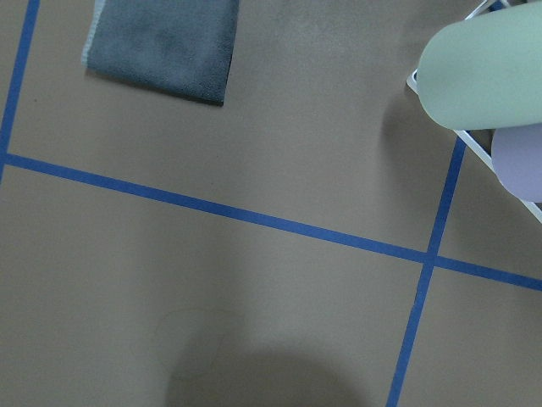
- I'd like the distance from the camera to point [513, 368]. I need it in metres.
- Roughly 0.359 m.
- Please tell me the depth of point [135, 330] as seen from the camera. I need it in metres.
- Roughly 0.358 m.
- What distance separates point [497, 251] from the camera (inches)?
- Roughly 13.9 in.
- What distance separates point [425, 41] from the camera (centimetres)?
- Roughly 34.4 cm.
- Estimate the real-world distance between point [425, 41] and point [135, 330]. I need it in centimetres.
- Roughly 36.7 cm.
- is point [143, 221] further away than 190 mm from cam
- Yes.
